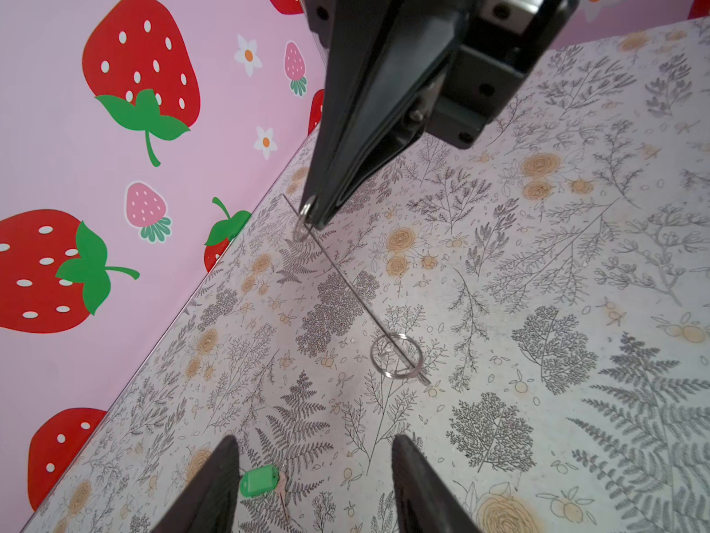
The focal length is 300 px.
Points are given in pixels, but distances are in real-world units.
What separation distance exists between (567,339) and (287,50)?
27.93 inches

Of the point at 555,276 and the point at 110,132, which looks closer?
the point at 555,276

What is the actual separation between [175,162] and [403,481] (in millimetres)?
582

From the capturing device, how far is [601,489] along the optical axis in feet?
0.730

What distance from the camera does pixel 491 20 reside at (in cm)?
11.7

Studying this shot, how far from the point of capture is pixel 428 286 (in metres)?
0.361

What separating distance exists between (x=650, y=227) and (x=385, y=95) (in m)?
0.330

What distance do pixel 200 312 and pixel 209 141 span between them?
0.301 m

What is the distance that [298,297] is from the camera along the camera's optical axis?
0.424 metres

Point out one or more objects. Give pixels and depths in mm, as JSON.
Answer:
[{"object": "green plastic key tag", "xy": [258, 480], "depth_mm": 292}]

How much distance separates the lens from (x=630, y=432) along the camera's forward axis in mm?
236

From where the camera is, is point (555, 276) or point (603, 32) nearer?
point (555, 276)

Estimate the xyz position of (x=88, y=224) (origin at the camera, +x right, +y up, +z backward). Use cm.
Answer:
(-40.9, 6.1, -40.9)

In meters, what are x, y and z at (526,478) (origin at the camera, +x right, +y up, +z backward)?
(0.127, -0.150, -0.237)

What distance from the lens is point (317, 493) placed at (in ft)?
0.896

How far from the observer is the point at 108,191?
425 millimetres

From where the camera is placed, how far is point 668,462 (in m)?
0.221

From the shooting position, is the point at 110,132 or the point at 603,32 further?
the point at 603,32
